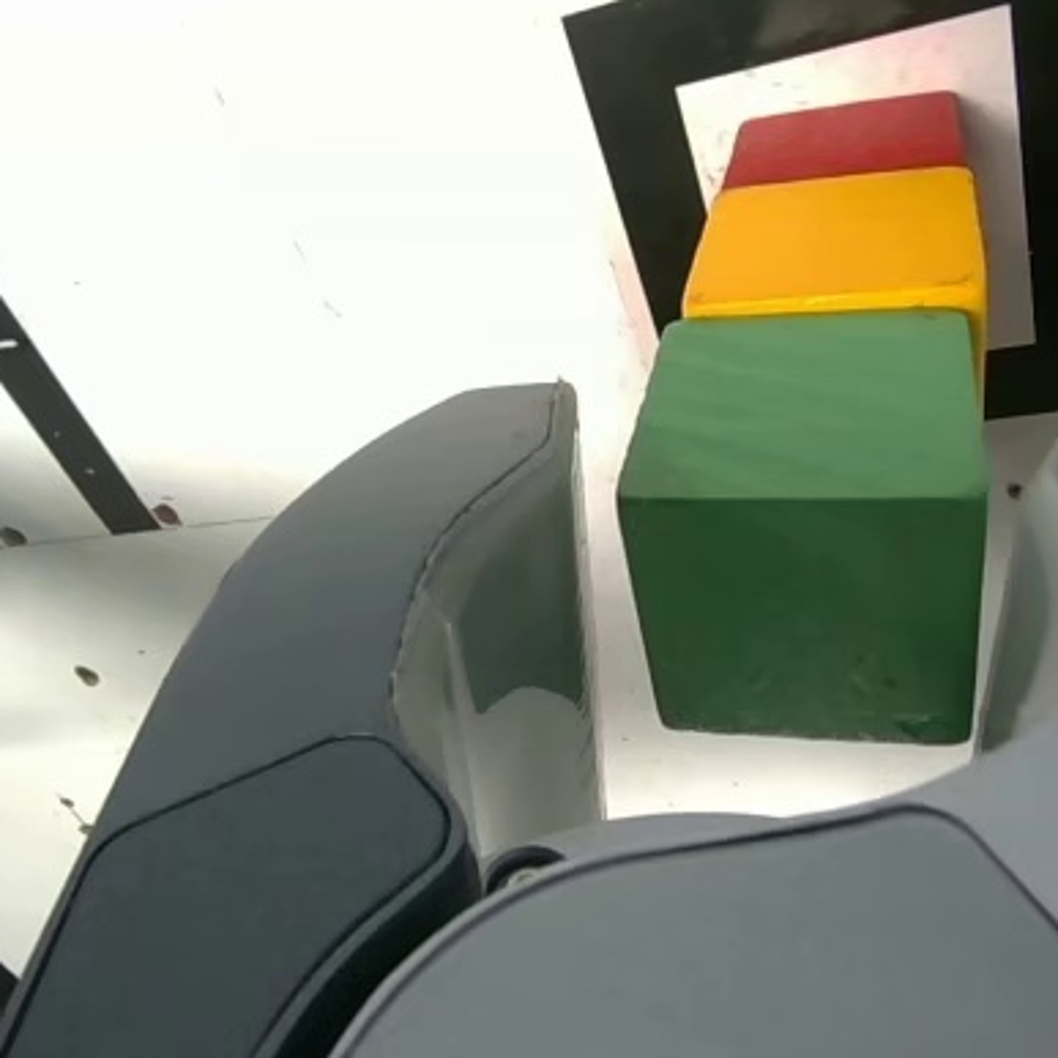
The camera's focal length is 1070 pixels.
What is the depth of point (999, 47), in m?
0.19
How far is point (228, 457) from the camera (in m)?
0.30
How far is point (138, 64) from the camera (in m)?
0.23
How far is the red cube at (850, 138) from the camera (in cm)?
18.4
